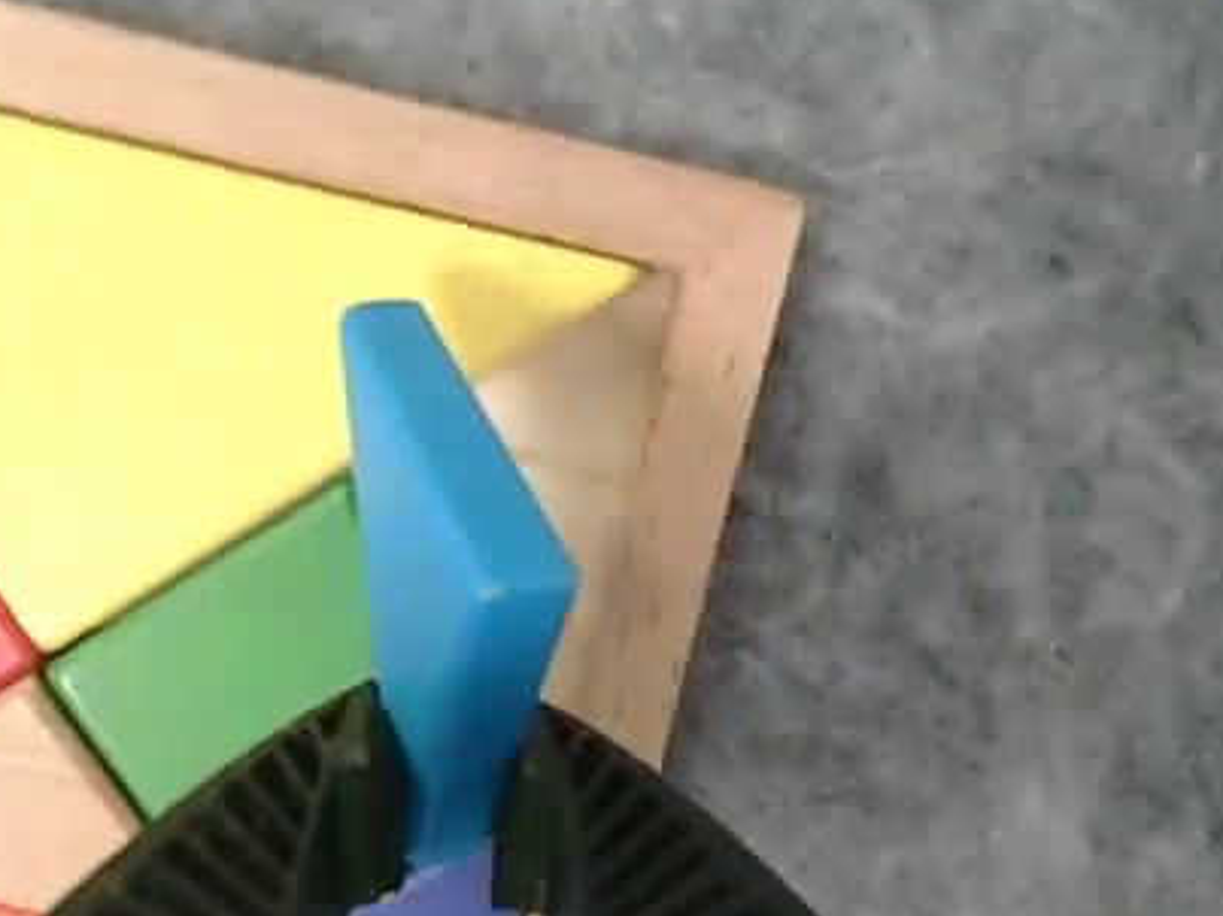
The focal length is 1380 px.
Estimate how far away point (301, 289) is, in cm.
13.4
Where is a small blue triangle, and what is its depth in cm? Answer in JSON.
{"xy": [471, 705], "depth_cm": 10.7}
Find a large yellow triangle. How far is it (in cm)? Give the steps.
Location: (80, 326)
Edges: (18, 616), (131, 147)
Apparent size = sqrt((131 - 18)**2 + (616 - 147)**2) = 482 px
Actual size ~ 4.8 cm
Distance = focal length * actual size / apparent size = 1380 * 4.8 / 482 = 13.7 cm
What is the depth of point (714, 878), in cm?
10.1
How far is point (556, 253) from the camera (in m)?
0.134
